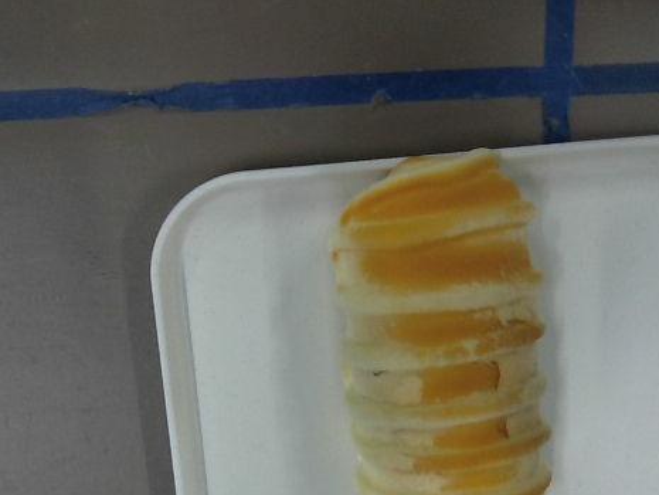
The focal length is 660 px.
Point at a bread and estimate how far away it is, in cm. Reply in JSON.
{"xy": [438, 280], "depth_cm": 19.8}
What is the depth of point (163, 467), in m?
0.250
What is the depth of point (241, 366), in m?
0.241
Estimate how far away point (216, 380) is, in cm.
24.2
